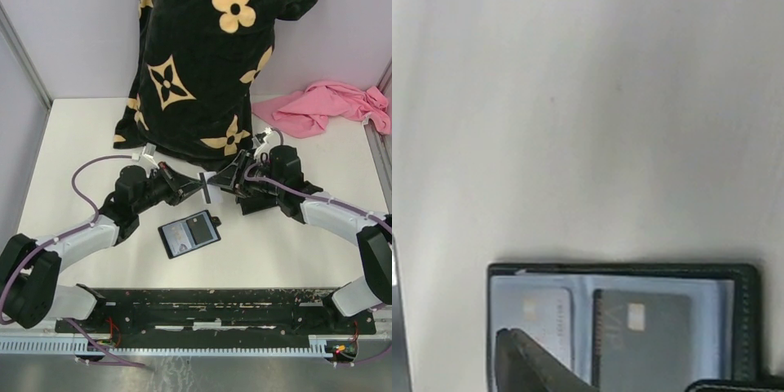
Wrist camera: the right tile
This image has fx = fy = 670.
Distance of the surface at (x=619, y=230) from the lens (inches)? 12.4in
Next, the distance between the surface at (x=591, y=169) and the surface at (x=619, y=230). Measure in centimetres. 3.3cm
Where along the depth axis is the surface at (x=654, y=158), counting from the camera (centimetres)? 30.2cm
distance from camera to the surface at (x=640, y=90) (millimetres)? 309mm
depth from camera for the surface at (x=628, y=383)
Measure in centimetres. 29.0cm
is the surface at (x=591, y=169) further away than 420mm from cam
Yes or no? No
